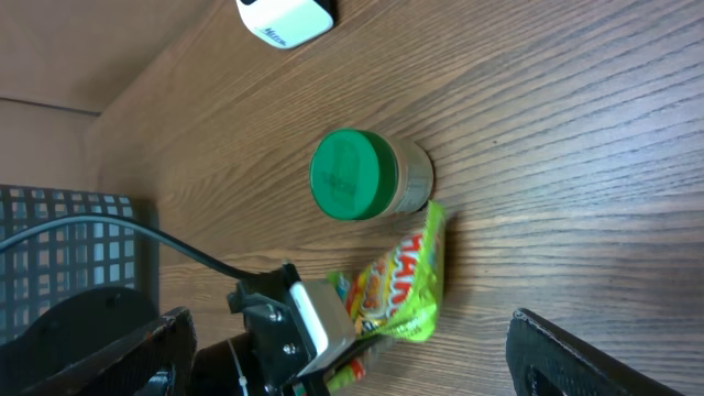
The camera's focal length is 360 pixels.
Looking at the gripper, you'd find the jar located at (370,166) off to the right in this shot.
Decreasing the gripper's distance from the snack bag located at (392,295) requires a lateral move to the right.
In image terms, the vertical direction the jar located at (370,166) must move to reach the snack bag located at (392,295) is down.
